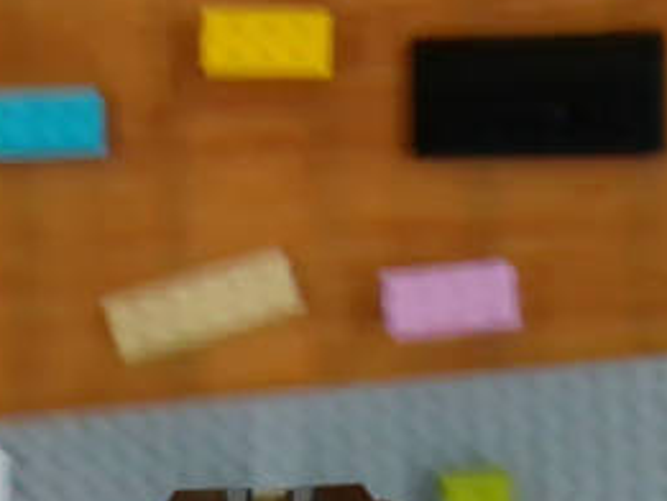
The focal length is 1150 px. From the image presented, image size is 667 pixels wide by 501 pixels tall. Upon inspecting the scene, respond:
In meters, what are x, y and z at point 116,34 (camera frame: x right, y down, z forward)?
(-0.057, -0.056, 0.297)

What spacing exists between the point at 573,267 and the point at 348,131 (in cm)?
6.8

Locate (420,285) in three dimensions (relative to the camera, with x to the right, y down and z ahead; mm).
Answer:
(22, 9, 298)

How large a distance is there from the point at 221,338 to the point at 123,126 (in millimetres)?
61

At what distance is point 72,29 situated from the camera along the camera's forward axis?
0.297 metres

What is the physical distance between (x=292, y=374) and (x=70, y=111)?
8.9 cm

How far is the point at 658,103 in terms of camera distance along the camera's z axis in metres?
0.298

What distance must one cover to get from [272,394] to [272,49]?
0.088 m

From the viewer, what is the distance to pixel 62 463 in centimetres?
29.6

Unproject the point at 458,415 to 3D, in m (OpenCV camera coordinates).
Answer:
(0.032, 0.042, 0.299)

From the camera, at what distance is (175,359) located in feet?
0.979

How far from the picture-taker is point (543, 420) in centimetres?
29.9

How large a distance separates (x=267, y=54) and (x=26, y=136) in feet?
0.216

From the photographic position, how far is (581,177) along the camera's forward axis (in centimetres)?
30.1

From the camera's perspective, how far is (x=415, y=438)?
0.298 meters

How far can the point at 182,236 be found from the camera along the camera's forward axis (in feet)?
0.979

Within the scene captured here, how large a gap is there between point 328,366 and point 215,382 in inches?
1.16

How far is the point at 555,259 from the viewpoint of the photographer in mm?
301
